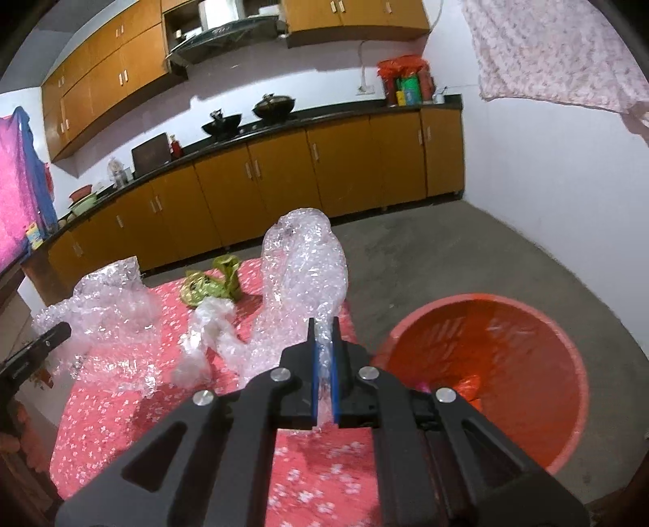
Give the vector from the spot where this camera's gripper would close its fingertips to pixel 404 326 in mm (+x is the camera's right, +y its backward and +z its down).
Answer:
(98, -159, 38)

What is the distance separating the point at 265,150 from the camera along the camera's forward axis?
4.628 ft

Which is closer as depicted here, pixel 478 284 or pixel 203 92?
pixel 478 284

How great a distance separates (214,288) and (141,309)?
8.61 inches

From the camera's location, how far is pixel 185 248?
1.662 m

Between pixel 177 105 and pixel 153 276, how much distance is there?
58.22 inches

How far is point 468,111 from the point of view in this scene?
4.242ft

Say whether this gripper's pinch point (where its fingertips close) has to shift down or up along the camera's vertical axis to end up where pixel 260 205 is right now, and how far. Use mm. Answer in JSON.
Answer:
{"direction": "up", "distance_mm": 433}

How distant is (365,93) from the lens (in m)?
1.724

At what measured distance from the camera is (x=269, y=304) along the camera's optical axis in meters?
0.164

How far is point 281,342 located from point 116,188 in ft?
8.287

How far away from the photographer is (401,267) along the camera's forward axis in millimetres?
1226

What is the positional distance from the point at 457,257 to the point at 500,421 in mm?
1048

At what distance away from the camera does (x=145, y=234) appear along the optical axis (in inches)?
60.65

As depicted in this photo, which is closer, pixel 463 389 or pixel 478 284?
pixel 463 389

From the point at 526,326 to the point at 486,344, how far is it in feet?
0.242

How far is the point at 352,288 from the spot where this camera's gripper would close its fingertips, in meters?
1.055

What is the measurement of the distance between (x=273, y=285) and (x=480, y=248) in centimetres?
138.1

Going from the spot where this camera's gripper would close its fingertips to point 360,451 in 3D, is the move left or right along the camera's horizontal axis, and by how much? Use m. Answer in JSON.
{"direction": "right", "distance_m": 0.033}

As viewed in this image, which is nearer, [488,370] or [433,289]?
[488,370]

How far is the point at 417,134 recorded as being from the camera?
1.452 meters

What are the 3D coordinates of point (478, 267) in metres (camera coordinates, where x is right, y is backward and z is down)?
(0.780, -1.079, 0.012)

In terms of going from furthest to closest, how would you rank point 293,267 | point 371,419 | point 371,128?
point 371,128, point 293,267, point 371,419

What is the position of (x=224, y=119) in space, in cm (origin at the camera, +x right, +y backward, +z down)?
(-66.4, -138.7, -98.4)

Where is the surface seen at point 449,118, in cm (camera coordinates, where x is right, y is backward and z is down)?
(90.1, -139.1, -105.2)

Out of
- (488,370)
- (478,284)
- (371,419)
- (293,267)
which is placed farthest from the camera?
(478,284)

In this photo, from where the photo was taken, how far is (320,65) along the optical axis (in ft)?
5.138
